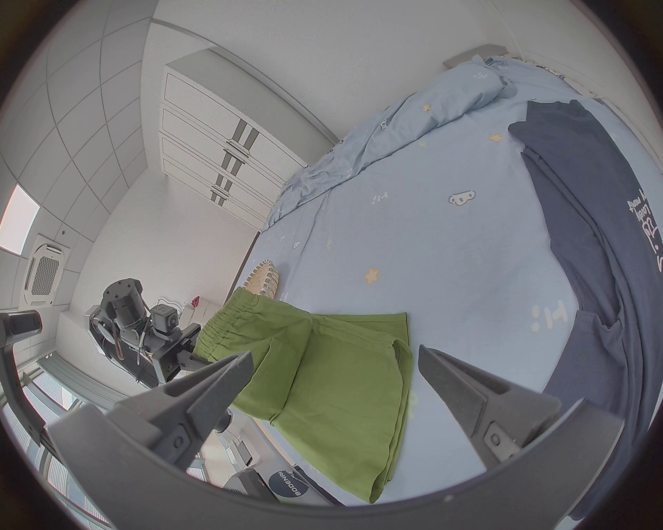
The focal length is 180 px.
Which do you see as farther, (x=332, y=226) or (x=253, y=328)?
(x=332, y=226)

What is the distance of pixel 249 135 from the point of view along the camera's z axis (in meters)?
1.155

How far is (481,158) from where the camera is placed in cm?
27.2

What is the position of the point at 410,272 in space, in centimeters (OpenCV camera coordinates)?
(14.3, 1.2, 30.4)

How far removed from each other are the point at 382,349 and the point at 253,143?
64.82 inches

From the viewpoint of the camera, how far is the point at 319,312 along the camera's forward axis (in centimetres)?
43.1

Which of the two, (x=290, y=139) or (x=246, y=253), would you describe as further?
(x=246, y=253)

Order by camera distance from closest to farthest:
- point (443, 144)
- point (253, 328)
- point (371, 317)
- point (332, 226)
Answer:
point (253, 328)
point (371, 317)
point (443, 144)
point (332, 226)

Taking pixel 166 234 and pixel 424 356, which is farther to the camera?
pixel 166 234

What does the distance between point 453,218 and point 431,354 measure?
300 mm

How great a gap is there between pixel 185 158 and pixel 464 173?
243.1 centimetres

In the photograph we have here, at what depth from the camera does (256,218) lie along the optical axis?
231.7cm

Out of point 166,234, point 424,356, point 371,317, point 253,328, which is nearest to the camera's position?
point 424,356

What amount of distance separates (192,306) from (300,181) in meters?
3.106

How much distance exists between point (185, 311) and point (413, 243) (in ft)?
11.867

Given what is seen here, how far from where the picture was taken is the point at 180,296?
2649mm

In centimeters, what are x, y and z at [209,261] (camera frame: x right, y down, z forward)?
(-227.2, -8.9, 297.2)

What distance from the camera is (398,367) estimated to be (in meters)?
0.230

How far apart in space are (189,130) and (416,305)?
6.986 feet

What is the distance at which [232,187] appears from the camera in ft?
5.912

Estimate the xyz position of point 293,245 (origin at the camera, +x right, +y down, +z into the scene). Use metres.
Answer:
(-0.161, -0.090, 0.768)

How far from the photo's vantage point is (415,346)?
0.774 ft

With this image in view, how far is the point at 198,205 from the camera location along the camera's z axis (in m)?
2.770
